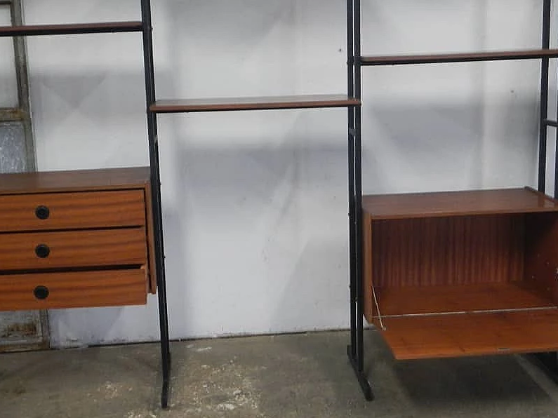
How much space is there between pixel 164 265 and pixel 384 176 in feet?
3.52

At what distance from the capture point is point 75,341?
110 inches

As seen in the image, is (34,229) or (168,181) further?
(168,181)

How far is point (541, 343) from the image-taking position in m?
2.16

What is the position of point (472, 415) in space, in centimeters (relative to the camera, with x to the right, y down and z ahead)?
(70, 74, 229)

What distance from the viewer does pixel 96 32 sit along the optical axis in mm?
2123

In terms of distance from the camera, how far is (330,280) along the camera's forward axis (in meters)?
2.88

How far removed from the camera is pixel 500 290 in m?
2.62

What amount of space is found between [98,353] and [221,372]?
1.98ft

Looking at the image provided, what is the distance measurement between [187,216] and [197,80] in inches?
24.2

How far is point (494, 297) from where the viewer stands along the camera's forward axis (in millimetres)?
2548

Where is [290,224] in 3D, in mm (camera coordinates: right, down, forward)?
(49, 70, 2796)

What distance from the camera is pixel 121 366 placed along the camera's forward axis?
2641 mm

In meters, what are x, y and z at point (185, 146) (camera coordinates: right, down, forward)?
(-0.42, -0.28, 2.65)

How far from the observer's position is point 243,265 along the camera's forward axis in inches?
110

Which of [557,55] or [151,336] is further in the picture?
[151,336]

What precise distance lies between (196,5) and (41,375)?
1.71m

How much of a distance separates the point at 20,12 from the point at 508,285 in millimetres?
2388

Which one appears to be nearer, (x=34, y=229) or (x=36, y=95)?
(x=34, y=229)

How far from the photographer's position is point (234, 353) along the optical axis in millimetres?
2730

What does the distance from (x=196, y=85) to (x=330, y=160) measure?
690 millimetres
